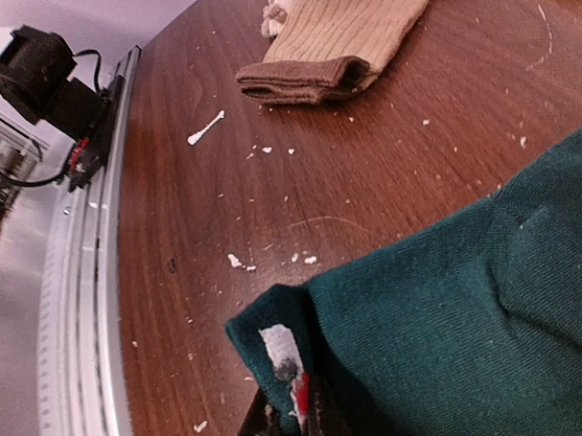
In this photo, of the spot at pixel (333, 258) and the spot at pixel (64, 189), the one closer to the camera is the spot at pixel (333, 258).
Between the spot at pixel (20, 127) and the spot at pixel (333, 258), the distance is 67 cm.
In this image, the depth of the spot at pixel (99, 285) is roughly 19 cm.
